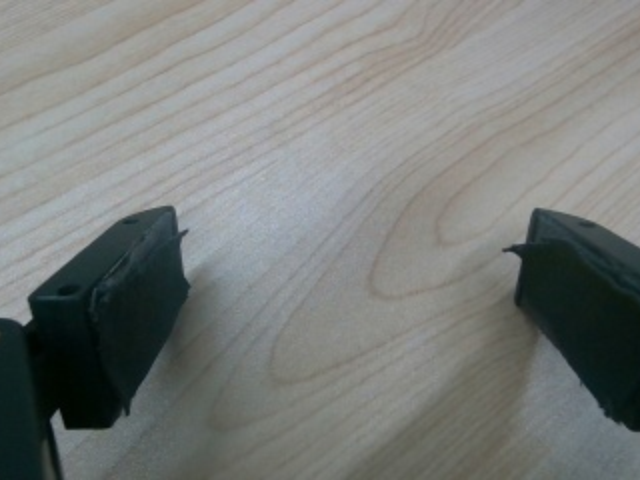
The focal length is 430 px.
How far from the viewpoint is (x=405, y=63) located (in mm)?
132

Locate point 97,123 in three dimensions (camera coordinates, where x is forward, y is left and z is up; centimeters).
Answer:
(12.1, 6.3, 3.3)

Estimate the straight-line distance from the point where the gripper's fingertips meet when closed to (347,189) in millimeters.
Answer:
20

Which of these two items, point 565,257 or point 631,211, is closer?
point 565,257

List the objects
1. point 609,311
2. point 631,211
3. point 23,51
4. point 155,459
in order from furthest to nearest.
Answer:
point 23,51, point 631,211, point 155,459, point 609,311

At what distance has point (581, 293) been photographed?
2.83 inches

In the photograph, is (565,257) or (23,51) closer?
(565,257)

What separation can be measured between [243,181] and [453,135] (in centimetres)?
5.9

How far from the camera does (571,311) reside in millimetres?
74

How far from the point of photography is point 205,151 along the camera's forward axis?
4.62 inches

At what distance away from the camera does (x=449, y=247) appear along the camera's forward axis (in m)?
0.107

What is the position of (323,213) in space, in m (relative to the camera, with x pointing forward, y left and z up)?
(0.110, -0.001, 0.007)

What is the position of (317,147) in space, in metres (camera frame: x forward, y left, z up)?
(0.118, 0.001, 0.025)

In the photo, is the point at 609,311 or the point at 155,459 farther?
the point at 155,459

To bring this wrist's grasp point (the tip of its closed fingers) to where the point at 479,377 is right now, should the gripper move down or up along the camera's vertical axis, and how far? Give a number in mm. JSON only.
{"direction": "down", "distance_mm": 23}

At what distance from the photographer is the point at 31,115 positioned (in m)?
0.122

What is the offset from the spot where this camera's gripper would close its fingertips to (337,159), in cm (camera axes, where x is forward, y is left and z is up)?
(0.4, 0.5, 2.8)

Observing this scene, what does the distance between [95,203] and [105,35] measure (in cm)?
6.2

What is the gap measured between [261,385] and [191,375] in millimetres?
15

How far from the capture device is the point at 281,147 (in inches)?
4.66

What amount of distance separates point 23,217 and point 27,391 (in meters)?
0.074

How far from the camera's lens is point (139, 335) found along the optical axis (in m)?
0.071

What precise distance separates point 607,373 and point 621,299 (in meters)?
0.013

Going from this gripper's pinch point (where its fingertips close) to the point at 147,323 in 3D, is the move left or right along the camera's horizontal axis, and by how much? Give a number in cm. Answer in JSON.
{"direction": "left", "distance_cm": 3.9}

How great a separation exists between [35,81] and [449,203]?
12.6 cm

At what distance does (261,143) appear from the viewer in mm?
119

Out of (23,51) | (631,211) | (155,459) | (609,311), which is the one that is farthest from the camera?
(23,51)
